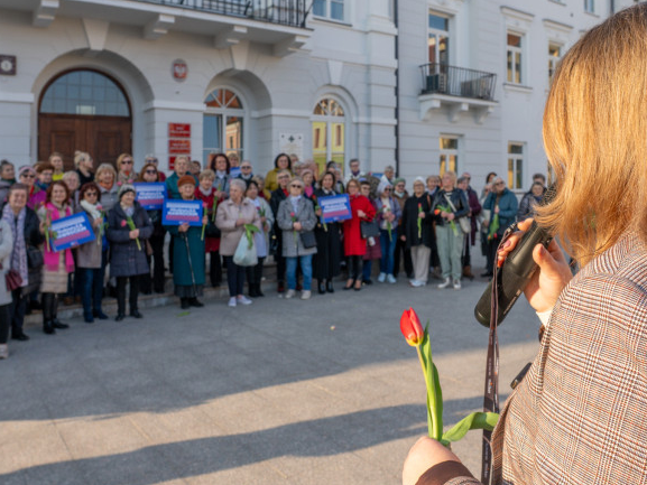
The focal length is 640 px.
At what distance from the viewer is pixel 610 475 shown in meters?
0.86

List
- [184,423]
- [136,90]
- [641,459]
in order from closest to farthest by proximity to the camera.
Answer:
1. [641,459]
2. [184,423]
3. [136,90]

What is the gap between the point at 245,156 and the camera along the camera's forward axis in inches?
682

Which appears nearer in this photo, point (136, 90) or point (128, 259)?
point (128, 259)

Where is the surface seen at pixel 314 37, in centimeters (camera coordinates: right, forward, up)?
(-26, 1775, 562)

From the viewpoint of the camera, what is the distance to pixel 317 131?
18.3m

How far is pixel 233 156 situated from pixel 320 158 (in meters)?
6.17

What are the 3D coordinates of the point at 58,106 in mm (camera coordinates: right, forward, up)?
(-6043, 14597, 3080)

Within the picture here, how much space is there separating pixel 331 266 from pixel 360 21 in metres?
9.77

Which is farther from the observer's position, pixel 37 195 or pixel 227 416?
pixel 37 195

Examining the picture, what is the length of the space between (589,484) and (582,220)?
46 centimetres

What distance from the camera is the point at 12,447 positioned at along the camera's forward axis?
454 centimetres

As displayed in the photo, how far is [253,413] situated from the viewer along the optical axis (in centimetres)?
518

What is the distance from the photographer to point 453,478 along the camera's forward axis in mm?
1151

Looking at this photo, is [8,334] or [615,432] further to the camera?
[8,334]

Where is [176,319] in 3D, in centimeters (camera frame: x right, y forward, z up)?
(-215, 923, -114)

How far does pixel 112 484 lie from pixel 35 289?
5409mm

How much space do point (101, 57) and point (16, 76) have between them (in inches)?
86.6

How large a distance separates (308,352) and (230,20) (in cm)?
1017

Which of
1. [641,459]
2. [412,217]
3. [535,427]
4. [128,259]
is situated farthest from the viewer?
[412,217]

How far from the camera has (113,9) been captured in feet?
44.9

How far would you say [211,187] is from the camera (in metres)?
10.8

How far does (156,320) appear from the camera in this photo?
9153 mm
